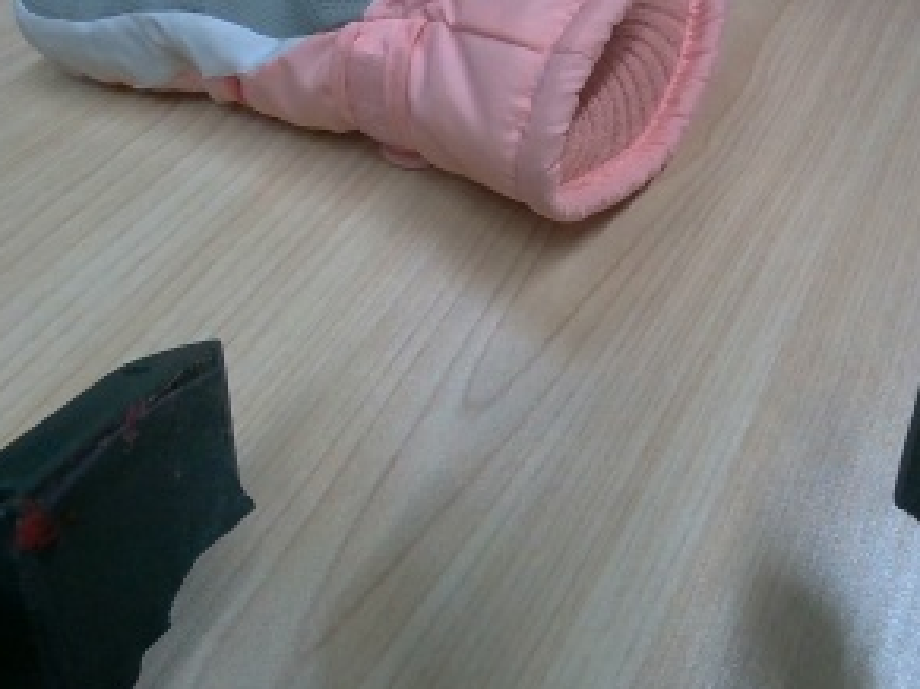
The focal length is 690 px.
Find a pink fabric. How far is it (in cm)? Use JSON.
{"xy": [520, 74], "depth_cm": 12.8}
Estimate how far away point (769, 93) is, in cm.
17.8
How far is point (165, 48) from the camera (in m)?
0.179
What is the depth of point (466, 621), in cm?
10.8
